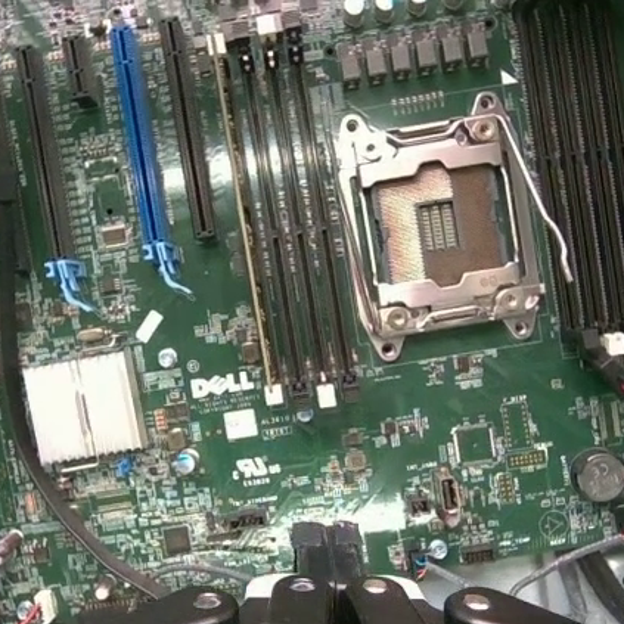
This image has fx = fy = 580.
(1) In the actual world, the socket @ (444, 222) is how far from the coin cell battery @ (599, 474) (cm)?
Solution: Looks like 12.3 centimetres.
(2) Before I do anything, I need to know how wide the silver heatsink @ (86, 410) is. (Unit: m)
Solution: Best guess: 0.046 metres.
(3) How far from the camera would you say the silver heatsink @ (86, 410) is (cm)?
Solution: I'd say 24.2 centimetres.
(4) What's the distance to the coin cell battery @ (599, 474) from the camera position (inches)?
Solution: Approximately 9.4 inches.
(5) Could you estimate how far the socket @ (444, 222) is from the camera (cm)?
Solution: That's 24.1 centimetres.
